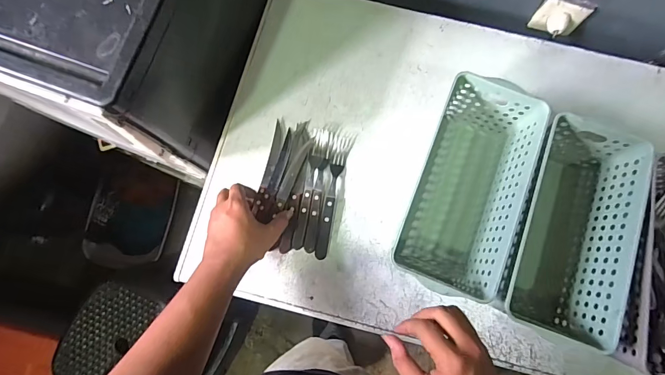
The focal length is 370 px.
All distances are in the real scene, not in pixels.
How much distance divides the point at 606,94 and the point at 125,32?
750 mm

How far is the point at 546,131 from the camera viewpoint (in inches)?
19.02

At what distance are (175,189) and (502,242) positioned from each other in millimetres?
1321

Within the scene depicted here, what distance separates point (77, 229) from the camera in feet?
4.625

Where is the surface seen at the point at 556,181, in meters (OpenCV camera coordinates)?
(0.355, -0.009, 0.590)

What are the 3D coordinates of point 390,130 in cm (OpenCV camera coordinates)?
(9.4, -9.3, 60.8)

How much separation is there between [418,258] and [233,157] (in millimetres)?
332

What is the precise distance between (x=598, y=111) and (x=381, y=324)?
1.745 ft

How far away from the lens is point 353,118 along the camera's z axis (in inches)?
24.26

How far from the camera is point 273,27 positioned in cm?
66.0

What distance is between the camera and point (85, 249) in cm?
142.9

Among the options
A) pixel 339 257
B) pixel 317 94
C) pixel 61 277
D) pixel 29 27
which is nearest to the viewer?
pixel 29 27

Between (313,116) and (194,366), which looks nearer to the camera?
(194,366)

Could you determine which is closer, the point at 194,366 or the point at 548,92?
the point at 194,366

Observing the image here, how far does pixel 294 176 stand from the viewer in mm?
586

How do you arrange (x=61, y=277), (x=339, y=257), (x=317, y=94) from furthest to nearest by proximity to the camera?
(x=61, y=277) → (x=317, y=94) → (x=339, y=257)

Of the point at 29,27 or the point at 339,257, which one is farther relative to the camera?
the point at 339,257

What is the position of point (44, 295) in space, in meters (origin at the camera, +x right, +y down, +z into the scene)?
(-1.045, 0.390, 1.353)

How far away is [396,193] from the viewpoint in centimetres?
59.0

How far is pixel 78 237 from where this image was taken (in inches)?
55.58

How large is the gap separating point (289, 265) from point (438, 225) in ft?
0.770

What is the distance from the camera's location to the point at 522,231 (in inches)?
17.98

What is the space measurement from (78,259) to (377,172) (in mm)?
1353
